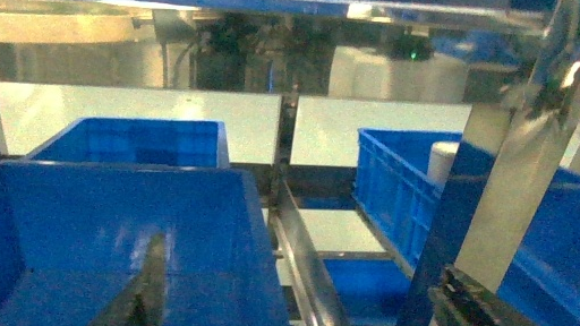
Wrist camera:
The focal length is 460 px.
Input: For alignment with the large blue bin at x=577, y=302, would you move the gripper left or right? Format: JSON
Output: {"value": "right"}
